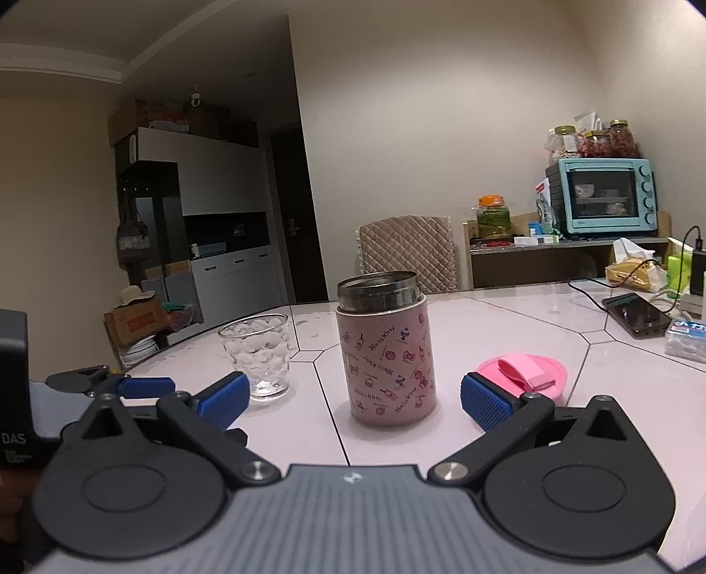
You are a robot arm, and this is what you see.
**How far is the surface at [311, 377] from me, looking through this camera?
A) 41.4 centimetres B) 29.4 centimetres**
A

**Is the surface at [91, 392] more in the foreground than the surface at [289, 417]?
A) Yes B) No**
A

**Work out how far the surface at [398, 318] is from the camera's viewpoint.
A) 25.7 centimetres B) 54.5 centimetres**
A

**Depth of the surface at [228, 400] from the viewer?
A) 11.1 centimetres B) 22.2 centimetres**
A

**Estimate the distance from the camera to the surface at [348, 41].
A) 28.4 centimetres B) 13.1 centimetres C) 132.8 centimetres D) 61.4 centimetres**
C

**I'd like the distance from the camera to the surface at [317, 19].
A) 48.9 centimetres B) 29.6 centimetres C) 133.5 centimetres D) 80.8 centimetres**
C

**Compute the norm of the vector from the surface at [289, 417] to the surface at [91, 392].
A) 20.0 centimetres B) 28.3 centimetres**
A

**how far between the surface at [311, 377] and the surface at [317, 19]
A) 189.1 centimetres B) 99.6 centimetres**
A

